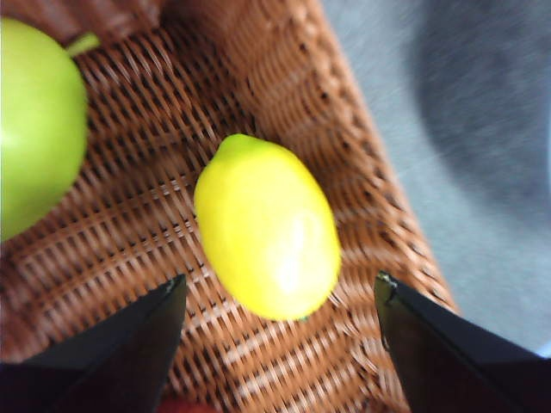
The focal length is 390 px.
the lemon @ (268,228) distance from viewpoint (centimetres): 15
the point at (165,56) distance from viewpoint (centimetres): 19
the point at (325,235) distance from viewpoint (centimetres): 16
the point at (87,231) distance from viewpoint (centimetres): 18
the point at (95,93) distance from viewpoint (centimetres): 19
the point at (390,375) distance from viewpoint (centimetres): 20
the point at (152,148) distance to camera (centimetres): 19
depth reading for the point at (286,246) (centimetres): 15
